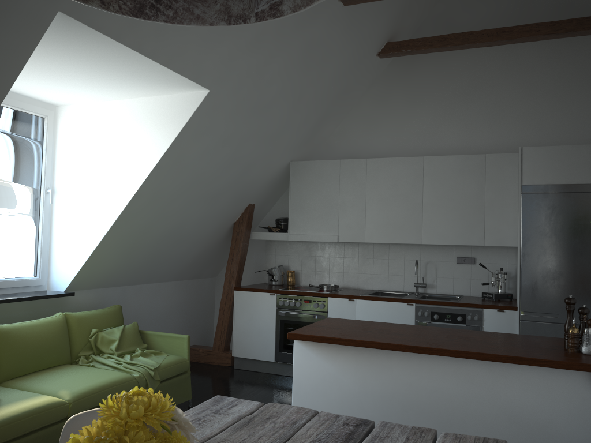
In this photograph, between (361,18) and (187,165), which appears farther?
(361,18)

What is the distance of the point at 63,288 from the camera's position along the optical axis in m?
4.42

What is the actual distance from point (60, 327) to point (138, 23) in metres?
2.36

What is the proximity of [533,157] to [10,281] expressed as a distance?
4.60 metres

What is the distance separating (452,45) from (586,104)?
146 cm

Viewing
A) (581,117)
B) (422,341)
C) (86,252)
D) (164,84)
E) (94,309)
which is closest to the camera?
(422,341)

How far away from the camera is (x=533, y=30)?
4.95m

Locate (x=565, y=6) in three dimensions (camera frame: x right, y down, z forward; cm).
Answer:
(277, -221, 525)

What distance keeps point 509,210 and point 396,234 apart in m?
1.11

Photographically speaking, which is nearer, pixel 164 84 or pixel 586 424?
pixel 586 424

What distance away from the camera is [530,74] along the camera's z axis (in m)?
5.34

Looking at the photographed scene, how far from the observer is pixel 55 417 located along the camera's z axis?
306 cm

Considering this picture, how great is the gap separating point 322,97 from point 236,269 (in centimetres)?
214

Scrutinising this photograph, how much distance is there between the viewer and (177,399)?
4250 mm

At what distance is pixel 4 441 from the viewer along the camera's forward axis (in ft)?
9.05

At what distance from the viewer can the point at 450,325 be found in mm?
4771

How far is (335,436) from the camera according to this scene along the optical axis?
173cm

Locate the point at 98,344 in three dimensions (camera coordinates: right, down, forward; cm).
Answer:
(-160, 100, 417)

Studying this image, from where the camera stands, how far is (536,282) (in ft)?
14.8

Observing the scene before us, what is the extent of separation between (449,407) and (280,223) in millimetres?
3714

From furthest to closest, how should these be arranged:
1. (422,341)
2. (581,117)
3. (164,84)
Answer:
(581,117) → (164,84) → (422,341)

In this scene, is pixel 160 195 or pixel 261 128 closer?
pixel 160 195

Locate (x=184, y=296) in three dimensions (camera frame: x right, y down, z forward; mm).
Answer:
(-1314, 884, 6054)
